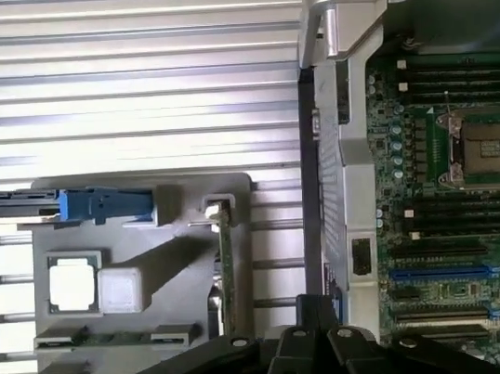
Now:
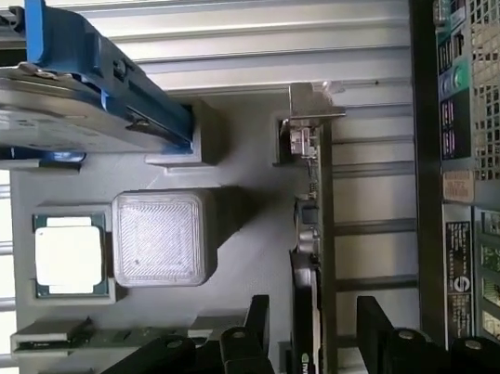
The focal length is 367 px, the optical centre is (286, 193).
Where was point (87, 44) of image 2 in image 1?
[86, 204]
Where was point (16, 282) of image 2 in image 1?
[35, 302]
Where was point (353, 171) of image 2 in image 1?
[264, 225]
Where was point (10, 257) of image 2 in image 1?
[32, 284]
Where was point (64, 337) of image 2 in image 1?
[69, 339]
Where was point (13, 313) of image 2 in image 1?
[33, 322]
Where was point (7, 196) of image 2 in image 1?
[30, 241]
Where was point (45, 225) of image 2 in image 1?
[56, 264]
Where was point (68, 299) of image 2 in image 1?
[71, 313]
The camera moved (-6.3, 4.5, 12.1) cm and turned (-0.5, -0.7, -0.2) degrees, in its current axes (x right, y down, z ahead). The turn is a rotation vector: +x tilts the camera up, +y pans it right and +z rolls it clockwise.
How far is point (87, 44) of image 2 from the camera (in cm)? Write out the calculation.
Match in image 1: (86, 204)
Lens distortion: small
Without the rotation = (86, 204) rotated by (0.5, 0.7, 0.2) degrees = (92, 200)
Parallax in y = 200 - 44 = 156 px
Pixels from centre = 200 - 193 = 7 px
Depth = (focal length * move down - pixels from centre * move ahead) / parallax = (367 * 4.5 - 7 * 12.1) / 156 = (1651.5 - 84.7) / 156 = 1566.8 / 156 = 10.0 cm
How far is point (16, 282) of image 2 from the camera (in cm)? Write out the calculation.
Match in image 1: (35, 302)
Lens distortion: small
Without the rotation = (35, 302) rotated by (0.5, 0.7, 0.2) degrees = (42, 297)
Parallax in x = 42 - 16 = 26 px
Pixels from centre = 42 - 286 = -244 px
Depth = (focal length * move right - pixels from centre * move ahead) / parallax = (367 * (-6.3) - (-244) * 12.1) / 26 = (-2312.1 - (-2952.4)) / 26 = 640.3 / 26 = 24.6 cm
